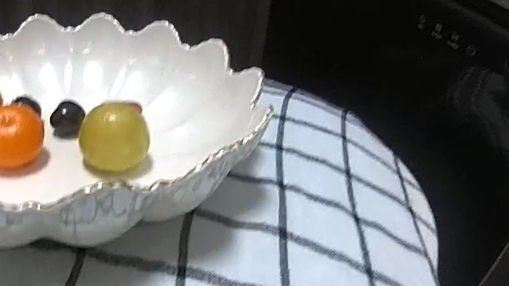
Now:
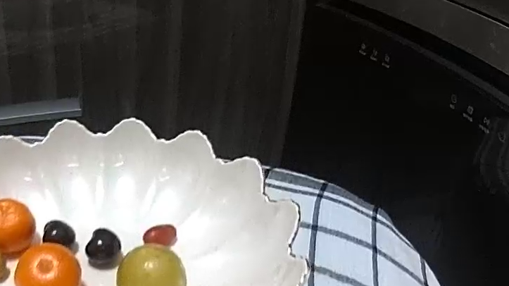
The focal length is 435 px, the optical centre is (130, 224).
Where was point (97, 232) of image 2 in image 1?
[62, 104]
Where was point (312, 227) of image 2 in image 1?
[280, 117]
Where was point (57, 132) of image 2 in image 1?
[28, 26]
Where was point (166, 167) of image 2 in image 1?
[134, 54]
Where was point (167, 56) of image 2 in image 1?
out of view
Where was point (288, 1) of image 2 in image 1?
out of view
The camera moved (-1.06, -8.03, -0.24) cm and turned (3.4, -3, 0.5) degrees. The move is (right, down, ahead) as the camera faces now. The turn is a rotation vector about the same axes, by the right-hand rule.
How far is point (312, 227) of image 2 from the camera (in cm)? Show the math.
In image 1: (280, 117)
Lens distortion: too large to triangulate
Depth ≈ 38.0 cm
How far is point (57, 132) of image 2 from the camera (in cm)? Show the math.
In image 1: (28, 26)
Lens distortion: too large to triangulate
Depth ≈ 39.7 cm
